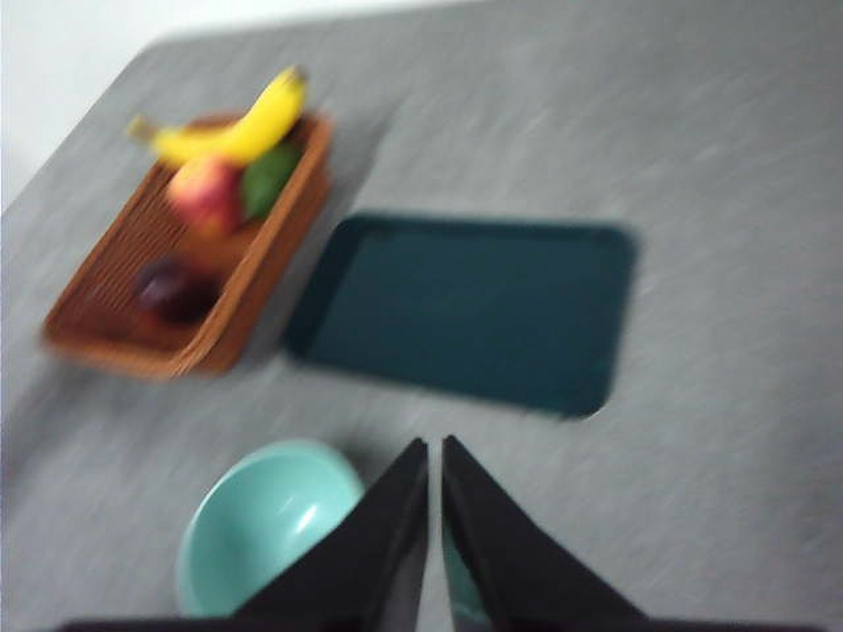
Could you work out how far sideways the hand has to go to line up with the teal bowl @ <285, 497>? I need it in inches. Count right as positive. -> -3.8
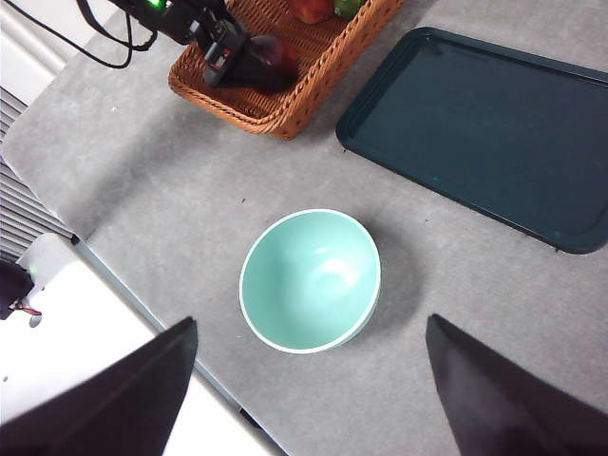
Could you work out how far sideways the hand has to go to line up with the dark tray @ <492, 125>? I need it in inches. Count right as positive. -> 6.5
